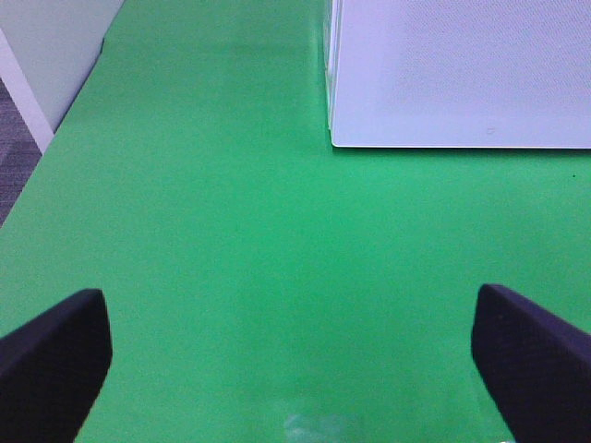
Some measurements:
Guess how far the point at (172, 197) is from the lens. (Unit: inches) The camera is separated from the point at (172, 197) by 19 in.
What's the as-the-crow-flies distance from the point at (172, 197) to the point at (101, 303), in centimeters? The distance separating the point at (172, 197) and the point at (101, 303) is roughly 38 cm.
